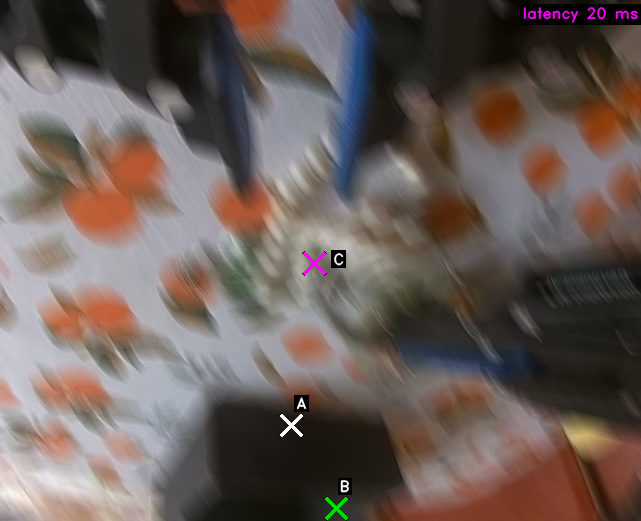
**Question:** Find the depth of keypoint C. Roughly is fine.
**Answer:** 172 millimeters

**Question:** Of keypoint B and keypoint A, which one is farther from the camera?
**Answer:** keypoint B

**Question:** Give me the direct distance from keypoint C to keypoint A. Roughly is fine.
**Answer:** 115 millimeters

